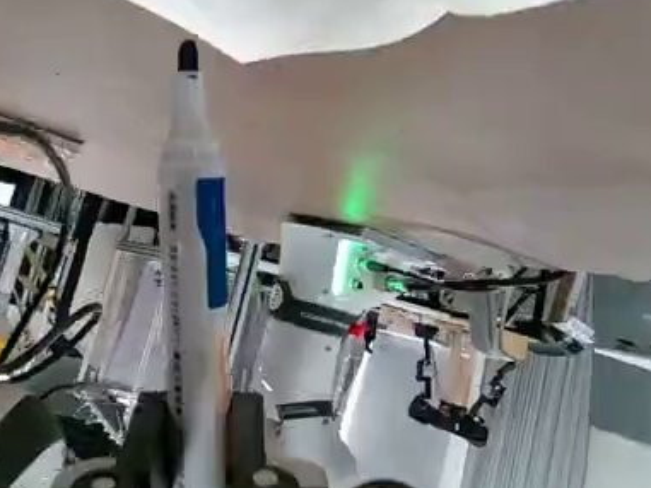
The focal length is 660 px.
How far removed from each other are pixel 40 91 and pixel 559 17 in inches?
18.57

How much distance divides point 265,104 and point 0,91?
1.048ft

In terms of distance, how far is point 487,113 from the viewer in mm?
371

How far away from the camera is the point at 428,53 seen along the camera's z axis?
310mm

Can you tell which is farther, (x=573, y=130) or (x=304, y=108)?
(x=304, y=108)

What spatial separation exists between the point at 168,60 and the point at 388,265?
0.56m

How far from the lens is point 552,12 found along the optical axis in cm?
24.7

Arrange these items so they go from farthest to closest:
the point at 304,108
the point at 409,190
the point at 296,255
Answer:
the point at 296,255 → the point at 409,190 → the point at 304,108

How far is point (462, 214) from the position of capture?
2.124 ft

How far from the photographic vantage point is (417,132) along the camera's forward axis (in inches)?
17.22

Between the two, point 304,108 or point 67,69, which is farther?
point 67,69

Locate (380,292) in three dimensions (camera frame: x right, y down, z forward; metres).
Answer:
(0.072, 0.065, 0.934)

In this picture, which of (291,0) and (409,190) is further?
(409,190)

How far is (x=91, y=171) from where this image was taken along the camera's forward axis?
3.258 feet

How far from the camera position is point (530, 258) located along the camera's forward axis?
2.620 ft

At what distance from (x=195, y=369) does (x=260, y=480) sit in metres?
0.03

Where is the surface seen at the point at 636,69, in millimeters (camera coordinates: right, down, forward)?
(125, -72, 280)

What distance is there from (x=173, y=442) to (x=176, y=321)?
2.7 centimetres

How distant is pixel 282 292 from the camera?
93.8 cm

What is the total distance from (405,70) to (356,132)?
0.14 meters

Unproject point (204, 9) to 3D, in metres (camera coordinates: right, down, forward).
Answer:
(-0.055, -0.107, 0.289)

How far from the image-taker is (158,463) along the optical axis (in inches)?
5.03

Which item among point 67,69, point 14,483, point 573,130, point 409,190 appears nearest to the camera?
point 14,483
